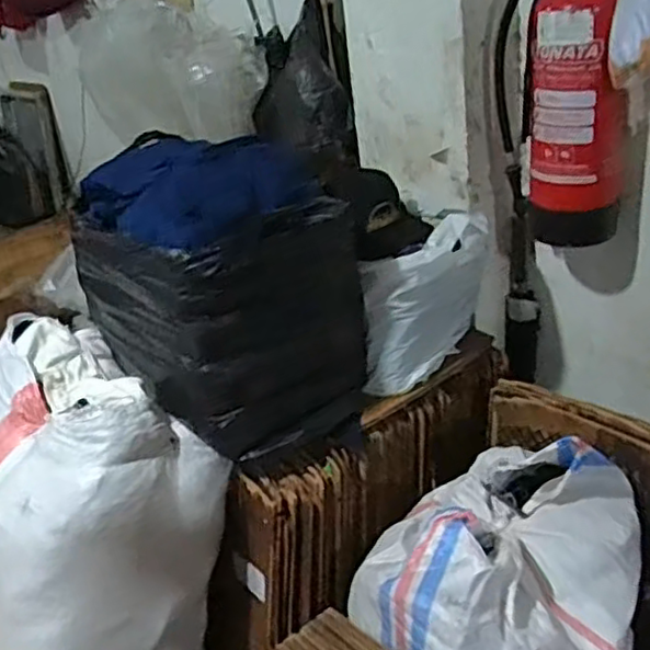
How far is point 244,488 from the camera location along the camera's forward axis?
1.263 meters

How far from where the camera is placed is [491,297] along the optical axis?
5.278 ft

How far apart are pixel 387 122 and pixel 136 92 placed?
0.542 m

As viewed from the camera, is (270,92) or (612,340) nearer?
(612,340)

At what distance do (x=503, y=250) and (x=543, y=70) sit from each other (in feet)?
1.477

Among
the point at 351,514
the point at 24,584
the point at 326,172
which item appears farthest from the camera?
the point at 326,172

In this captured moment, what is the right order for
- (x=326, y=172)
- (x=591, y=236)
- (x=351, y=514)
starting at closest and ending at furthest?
(x=351, y=514), (x=591, y=236), (x=326, y=172)

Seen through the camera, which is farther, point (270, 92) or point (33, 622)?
point (270, 92)

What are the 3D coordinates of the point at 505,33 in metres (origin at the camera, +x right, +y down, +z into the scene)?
(0.340, -0.546, 1.371)

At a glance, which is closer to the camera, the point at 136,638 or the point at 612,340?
the point at 136,638

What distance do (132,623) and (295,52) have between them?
1245mm

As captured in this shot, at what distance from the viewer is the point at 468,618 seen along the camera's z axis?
0.984 metres

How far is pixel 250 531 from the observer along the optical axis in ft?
4.233

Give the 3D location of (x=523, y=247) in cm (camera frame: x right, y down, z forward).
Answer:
(44.1, -17.3, 161.2)

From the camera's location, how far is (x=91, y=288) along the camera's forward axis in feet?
4.425

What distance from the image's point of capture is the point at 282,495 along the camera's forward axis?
4.079ft

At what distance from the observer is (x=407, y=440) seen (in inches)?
54.96

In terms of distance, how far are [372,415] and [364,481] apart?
12.1 centimetres

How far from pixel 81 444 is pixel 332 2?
3.824ft

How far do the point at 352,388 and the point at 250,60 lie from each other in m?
0.899

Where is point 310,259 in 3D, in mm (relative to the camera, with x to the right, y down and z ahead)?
(-24, -116, 1299)

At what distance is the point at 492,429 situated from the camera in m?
1.459

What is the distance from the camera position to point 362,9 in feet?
5.032
